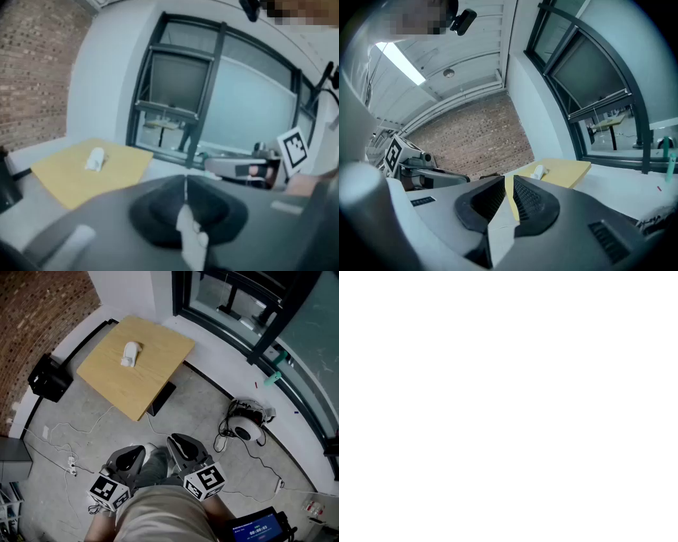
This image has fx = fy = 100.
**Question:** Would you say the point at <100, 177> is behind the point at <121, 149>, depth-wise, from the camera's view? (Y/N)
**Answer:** N.

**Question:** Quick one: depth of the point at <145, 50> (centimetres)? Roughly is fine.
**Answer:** 103

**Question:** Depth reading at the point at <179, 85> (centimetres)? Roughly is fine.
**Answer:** 133

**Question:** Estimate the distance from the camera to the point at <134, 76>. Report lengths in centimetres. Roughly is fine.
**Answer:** 110

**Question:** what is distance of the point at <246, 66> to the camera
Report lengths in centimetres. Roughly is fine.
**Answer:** 101

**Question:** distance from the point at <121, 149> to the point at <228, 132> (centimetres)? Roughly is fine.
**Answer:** 148

